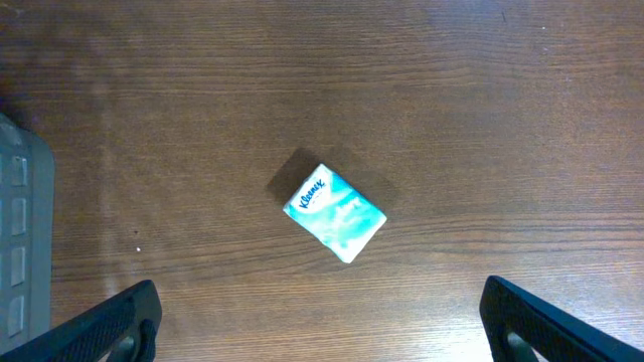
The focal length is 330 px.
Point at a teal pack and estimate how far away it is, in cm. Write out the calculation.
Pixel: (335, 213)
Endpoints: (302, 185), (368, 241)
Size in pixels = √((368 − 302)² + (241 − 185)²) = 87 px
True size ≈ 7.2 cm
Distance from the camera = focal length × true size ÷ size in pixels = 330 × 7.2 ÷ 87 = 27.3 cm
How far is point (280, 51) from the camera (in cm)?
30.6
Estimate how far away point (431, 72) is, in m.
0.314
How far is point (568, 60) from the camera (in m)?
0.323
